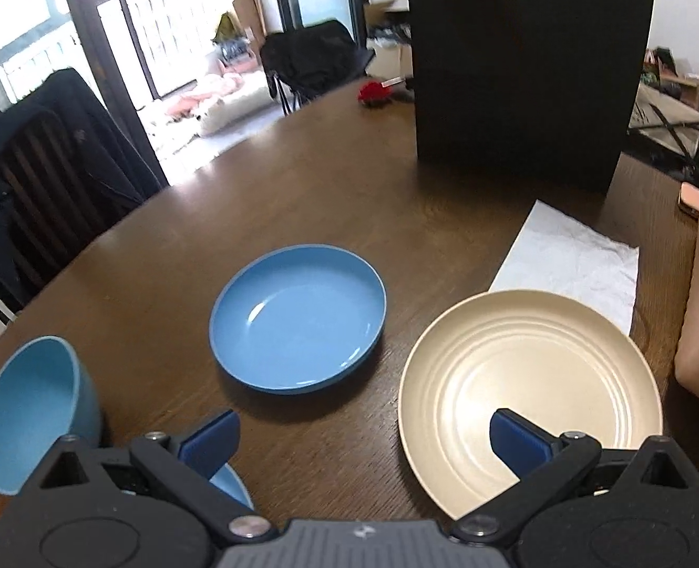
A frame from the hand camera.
- Any idea how far the spot at pixel (421, 341) is from the spot at pixel (317, 69)? (Unit: cm)
- 188.5cm.
- Any idea how far the spot at pixel (691, 168) is from the spot at pixel (208, 525)? (Unit: cm)
- 197.3cm.
- Any idea how far the spot at pixel (69, 411) is from the spot at pixel (276, 142)? (Unit: cm)
- 45.1cm.
- Which of the spot at pixel (69, 411) and the spot at pixel (691, 168) is at the front, depth-wise?
- The spot at pixel (69, 411).
